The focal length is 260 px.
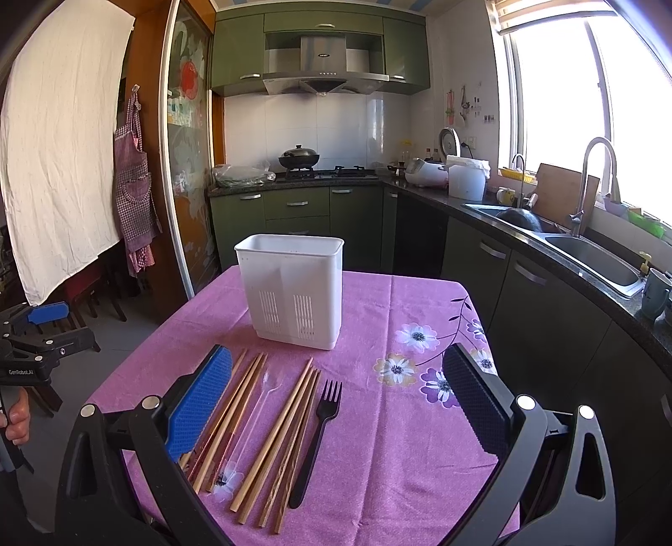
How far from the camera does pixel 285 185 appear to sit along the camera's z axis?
169.1 centimetres

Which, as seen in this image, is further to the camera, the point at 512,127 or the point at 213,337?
the point at 512,127

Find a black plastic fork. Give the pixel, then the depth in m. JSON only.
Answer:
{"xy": [317, 437], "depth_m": 0.246}

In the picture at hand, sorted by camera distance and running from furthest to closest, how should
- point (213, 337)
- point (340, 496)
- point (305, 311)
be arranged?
point (213, 337) > point (305, 311) > point (340, 496)

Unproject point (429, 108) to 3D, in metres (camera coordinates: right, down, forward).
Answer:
(0.803, -1.405, 1.717)

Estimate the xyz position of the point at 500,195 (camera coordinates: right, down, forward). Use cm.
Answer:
(86.5, -42.4, 108.8)

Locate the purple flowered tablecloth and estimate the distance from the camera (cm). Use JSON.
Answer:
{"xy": [390, 440], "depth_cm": 24.0}

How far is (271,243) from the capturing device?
37.8cm

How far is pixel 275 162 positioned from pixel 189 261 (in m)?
1.206

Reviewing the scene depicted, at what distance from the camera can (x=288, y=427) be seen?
0.258 metres

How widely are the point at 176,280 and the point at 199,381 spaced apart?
1.496 metres

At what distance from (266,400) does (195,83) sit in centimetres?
192.2

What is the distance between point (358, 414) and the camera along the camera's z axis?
0.277 m

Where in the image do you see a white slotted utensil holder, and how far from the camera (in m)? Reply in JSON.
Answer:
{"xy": [291, 289], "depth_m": 0.337}

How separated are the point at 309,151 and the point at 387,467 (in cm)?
197.0

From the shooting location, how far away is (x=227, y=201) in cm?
168.0

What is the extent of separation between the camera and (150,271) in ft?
4.237

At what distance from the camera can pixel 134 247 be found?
1072mm

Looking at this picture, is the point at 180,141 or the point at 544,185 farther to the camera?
the point at 180,141

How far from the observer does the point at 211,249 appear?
1763mm

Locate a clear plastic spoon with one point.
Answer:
(263,403)
